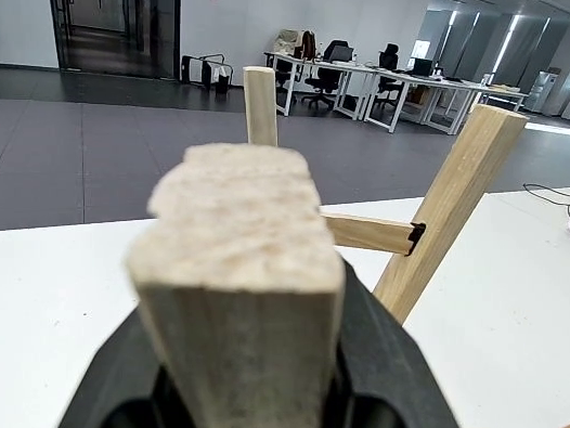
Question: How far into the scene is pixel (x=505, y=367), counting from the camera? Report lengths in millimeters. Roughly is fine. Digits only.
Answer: 326

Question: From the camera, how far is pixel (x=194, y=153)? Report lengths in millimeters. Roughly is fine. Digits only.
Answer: 78

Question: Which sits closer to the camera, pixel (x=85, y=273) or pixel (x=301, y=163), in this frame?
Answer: pixel (x=301, y=163)

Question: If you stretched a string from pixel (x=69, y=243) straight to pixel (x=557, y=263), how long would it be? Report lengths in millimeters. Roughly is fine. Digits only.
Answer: 750

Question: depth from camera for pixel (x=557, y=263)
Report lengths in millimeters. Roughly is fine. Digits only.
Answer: 559

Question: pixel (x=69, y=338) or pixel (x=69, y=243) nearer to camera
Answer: pixel (x=69, y=338)

